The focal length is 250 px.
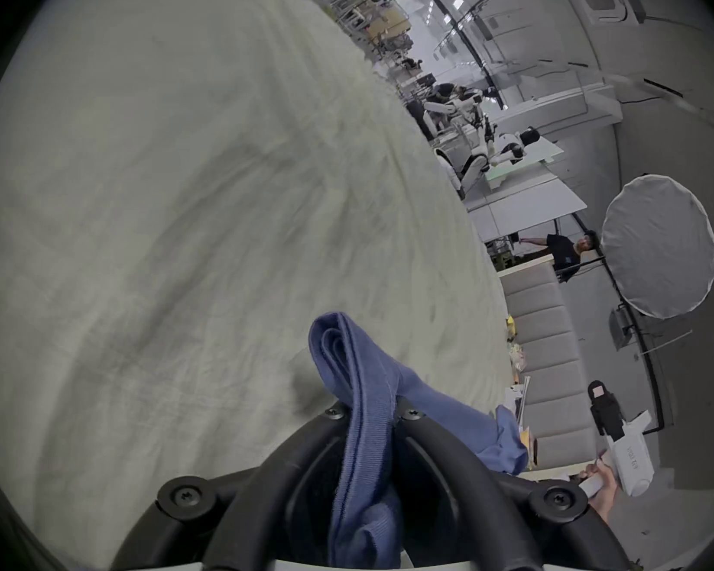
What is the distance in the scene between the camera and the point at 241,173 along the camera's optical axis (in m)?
0.114

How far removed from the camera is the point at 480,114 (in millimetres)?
2368

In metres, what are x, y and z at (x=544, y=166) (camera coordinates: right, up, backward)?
(3.053, 2.004, -2.973)

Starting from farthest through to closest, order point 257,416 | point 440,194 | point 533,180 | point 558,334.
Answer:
point 533,180 > point 558,334 > point 440,194 > point 257,416

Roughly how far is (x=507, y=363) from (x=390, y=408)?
2.658 ft

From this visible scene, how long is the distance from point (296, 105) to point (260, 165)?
9.2cm

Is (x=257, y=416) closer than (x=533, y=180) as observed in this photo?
Yes

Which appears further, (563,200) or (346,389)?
(563,200)

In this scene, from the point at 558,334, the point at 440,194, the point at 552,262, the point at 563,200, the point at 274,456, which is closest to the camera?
the point at 274,456

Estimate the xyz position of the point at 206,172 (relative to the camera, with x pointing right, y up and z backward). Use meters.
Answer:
(-0.072, 0.053, -0.096)

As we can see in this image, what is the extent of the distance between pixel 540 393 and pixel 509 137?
280.0 cm

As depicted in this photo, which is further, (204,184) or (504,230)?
(504,230)

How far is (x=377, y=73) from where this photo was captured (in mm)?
538

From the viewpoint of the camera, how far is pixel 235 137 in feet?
0.373

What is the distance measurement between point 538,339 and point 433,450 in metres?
1.324

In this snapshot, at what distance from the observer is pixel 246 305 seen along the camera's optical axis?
0.099 m

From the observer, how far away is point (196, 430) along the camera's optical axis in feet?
0.213

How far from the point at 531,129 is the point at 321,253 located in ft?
11.032

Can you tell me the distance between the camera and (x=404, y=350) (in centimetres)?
19.0

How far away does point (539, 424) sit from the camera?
0.786m

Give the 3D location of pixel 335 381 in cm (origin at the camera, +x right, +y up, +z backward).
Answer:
(-1.0, -4.3, -10.6)

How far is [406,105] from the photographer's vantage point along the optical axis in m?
3.112

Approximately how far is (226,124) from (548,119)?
268.11 inches
